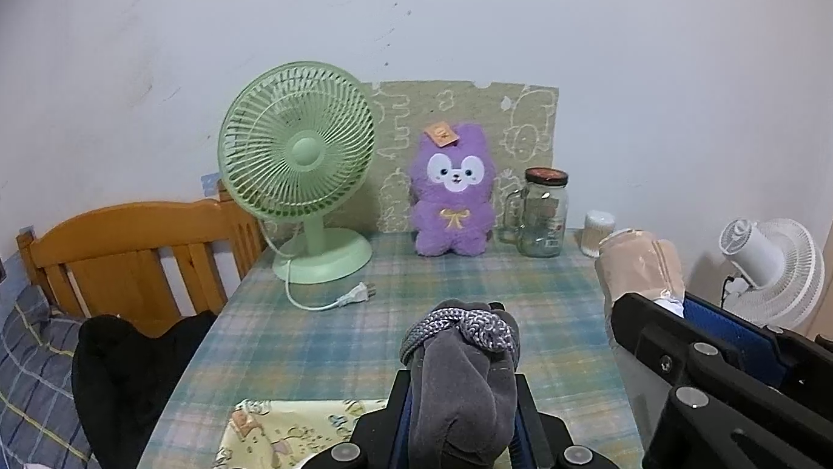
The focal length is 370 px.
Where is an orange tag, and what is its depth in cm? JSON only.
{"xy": [440, 134], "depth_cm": 58.1}
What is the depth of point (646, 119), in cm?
62.0
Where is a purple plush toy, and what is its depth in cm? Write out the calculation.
Location: (452, 193)
Opposite edges: (413, 190), (492, 188)
Apparent size = sqrt((492 - 413)^2 + (190 - 188)^2) = 79 px
True size ≈ 13.0 cm
Depth = focal length * true size / apparent size = 370 * 13.0 / 79 = 60.9 cm
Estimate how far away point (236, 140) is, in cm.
36.8
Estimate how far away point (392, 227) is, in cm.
69.8
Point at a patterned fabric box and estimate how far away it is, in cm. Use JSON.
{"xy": [284, 430], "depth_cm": 23.2}
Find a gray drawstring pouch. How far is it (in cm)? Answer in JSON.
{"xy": [460, 397], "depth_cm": 9.1}
